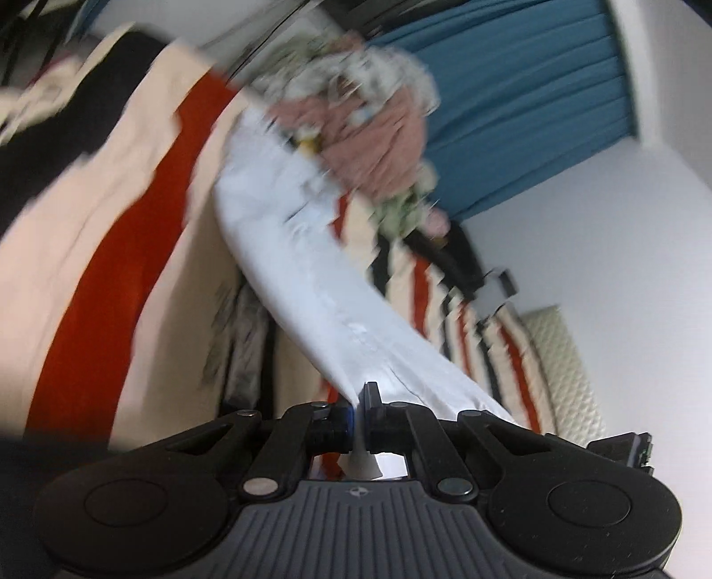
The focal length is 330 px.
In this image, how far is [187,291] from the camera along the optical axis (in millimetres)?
349

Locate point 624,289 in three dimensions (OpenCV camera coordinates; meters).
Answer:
(1.476, -0.128, 1.419)

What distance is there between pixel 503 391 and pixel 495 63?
171.4 centimetres

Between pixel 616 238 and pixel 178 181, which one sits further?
pixel 616 238

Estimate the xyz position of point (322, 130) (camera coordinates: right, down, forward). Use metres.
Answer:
(-0.154, -0.745, 1.216)

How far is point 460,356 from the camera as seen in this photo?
1.147 m

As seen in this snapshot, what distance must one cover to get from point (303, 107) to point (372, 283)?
2.743ft

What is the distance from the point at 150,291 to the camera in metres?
0.308

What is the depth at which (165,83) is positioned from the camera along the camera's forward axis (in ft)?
1.258

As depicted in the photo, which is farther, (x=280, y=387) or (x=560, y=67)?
(x=560, y=67)

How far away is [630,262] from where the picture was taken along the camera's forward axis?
1433 millimetres

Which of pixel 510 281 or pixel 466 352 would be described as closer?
pixel 466 352

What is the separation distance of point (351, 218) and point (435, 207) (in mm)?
1592

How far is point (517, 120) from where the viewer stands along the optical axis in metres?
1.638

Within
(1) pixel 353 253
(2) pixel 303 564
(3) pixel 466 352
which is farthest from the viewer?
(3) pixel 466 352

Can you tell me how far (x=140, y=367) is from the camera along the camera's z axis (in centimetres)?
27.6

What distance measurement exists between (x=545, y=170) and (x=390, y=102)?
1462 mm

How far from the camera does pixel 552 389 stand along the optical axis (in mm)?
1409

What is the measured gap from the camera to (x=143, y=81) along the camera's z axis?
13.31 inches

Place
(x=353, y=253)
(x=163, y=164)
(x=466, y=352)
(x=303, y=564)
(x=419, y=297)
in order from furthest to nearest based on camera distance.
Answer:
(x=466, y=352)
(x=419, y=297)
(x=353, y=253)
(x=163, y=164)
(x=303, y=564)

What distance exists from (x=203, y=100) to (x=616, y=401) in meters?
1.940

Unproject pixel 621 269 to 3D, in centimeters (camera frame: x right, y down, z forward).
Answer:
(150.7, -24.7, 146.1)

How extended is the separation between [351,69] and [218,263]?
1.101 m
